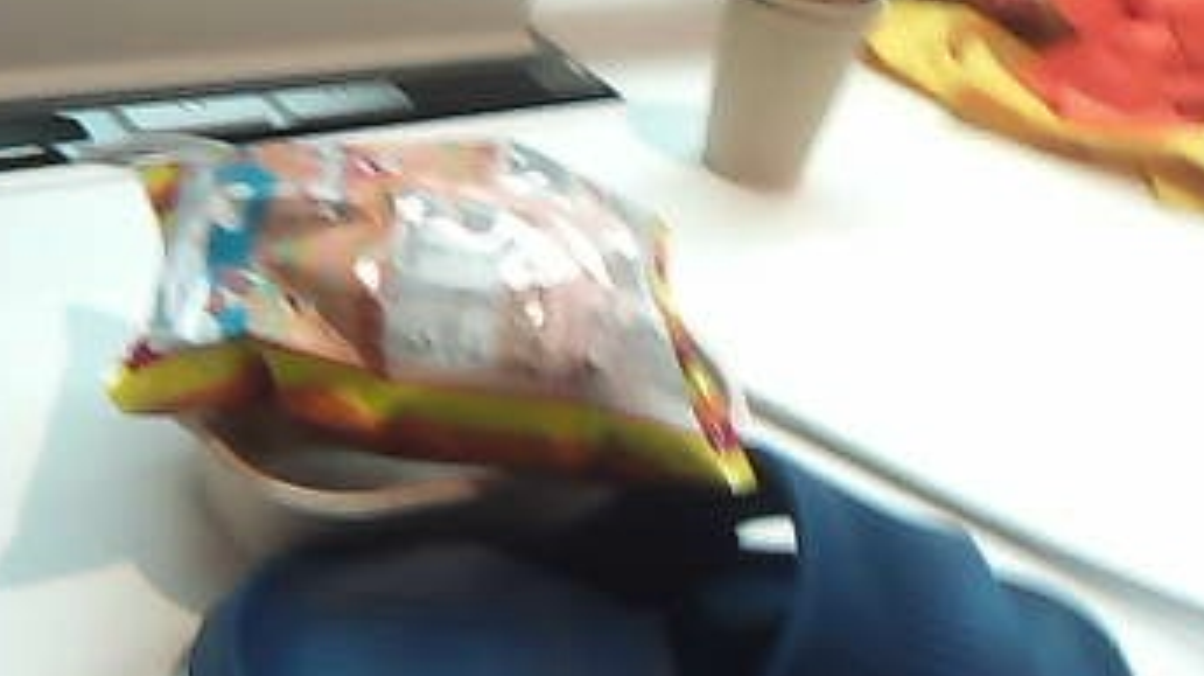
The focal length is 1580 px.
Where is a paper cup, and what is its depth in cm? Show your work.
Location: (799, 12)
Edges: (719, 46), (837, 91)
Span in the image = √((837 - 719)² + (91 - 46)²) = 126 px
Actual span ≈ 6.0 cm
Depth = focal length × actual span / span in the image = 1580 × 6.0 / 126 = 75.2 cm
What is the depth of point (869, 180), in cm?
81.8
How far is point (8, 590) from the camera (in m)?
0.449
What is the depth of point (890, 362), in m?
0.664
